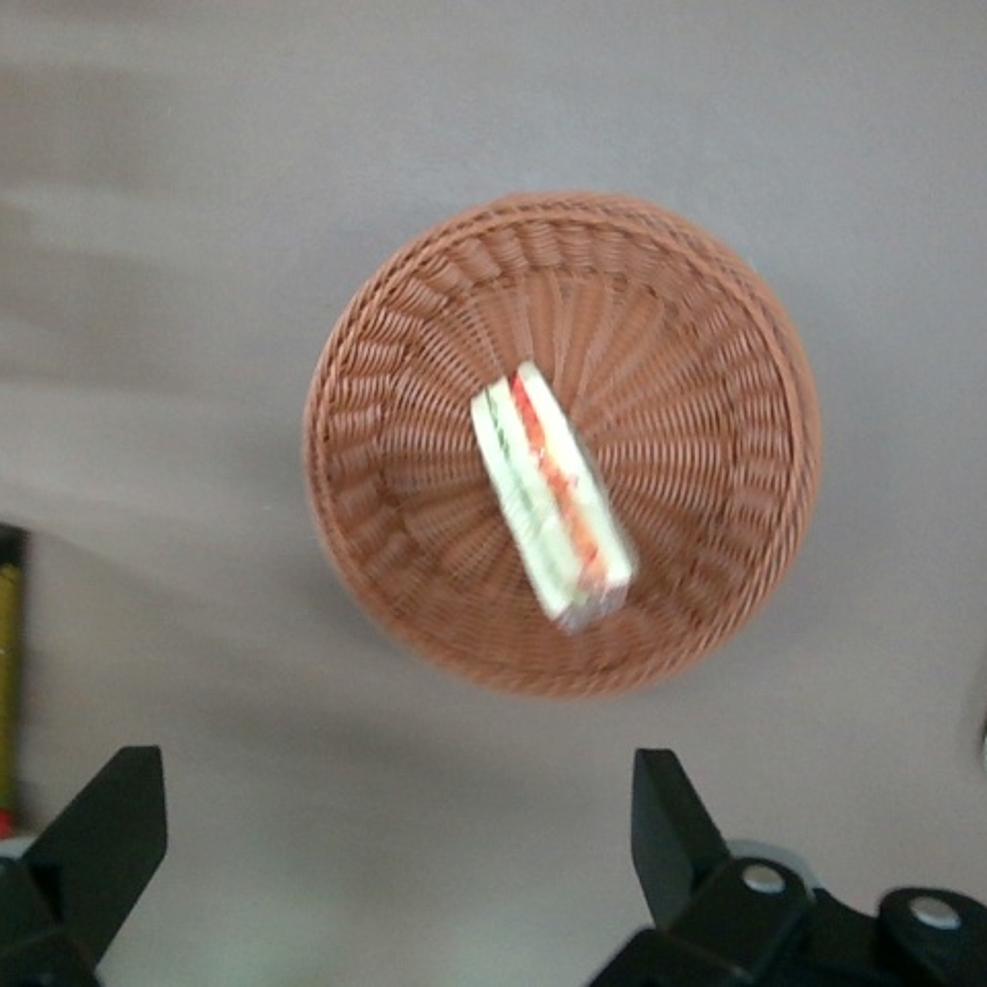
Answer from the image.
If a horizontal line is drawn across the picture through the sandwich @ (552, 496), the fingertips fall below it.
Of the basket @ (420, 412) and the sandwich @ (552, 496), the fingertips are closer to the sandwich.
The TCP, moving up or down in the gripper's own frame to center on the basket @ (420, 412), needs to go 2.1 inches up.
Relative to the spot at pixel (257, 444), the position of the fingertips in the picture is lower.
